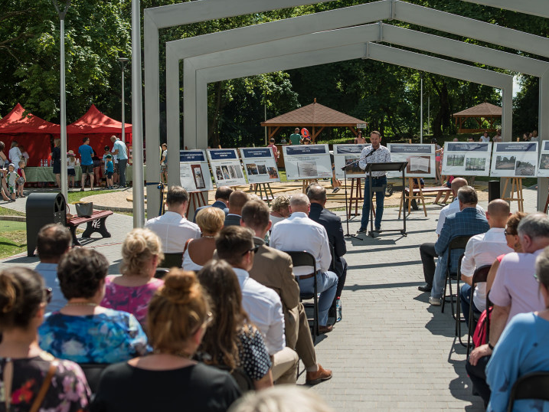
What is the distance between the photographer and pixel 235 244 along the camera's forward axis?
4367mm

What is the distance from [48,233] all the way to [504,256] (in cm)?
295

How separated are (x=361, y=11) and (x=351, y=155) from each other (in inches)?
176

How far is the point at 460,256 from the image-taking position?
7.22 metres

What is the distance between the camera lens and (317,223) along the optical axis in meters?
6.93

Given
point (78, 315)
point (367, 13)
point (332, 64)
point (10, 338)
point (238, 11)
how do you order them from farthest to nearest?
point (332, 64)
point (367, 13)
point (238, 11)
point (78, 315)
point (10, 338)

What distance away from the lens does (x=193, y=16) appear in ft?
36.1

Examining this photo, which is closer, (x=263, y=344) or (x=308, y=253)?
(x=263, y=344)

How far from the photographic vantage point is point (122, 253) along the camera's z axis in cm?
426

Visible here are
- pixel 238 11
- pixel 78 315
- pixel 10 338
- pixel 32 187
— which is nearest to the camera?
pixel 10 338

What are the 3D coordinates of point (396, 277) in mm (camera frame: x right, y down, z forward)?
(1715, 1008, 9773)

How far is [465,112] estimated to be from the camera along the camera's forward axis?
40622 mm

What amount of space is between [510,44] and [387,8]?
110 inches

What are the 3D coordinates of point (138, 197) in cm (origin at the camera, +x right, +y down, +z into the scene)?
(-191, -13, 993)

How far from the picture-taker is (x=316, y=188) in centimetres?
826

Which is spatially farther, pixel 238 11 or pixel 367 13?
pixel 367 13

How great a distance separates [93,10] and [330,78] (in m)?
28.4

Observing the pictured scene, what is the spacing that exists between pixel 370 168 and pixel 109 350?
32.1ft

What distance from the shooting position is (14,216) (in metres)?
17.2

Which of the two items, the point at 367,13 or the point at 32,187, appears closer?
the point at 367,13

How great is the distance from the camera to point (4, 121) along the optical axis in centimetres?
2734

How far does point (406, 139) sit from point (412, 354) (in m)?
42.2

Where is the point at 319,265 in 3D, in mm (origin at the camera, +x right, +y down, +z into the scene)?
(436, 570, 6719)
